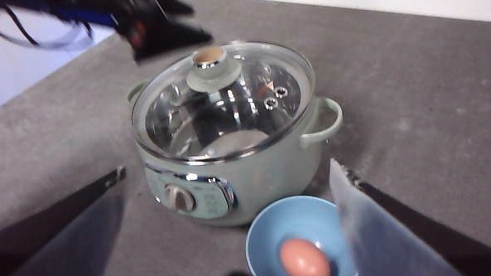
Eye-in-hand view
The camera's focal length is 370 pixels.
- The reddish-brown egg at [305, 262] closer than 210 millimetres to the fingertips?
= no
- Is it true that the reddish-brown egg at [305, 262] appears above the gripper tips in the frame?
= no
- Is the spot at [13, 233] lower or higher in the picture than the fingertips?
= lower
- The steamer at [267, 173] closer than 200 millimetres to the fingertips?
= no
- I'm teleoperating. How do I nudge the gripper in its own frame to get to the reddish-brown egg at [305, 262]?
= right by 77 millimetres, down by 221 millimetres, forward by 189 millimetres
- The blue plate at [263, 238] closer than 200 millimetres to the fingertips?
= no
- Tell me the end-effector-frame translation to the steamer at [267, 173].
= right by 38 millimetres, down by 146 millimetres, forward by 239 millimetres
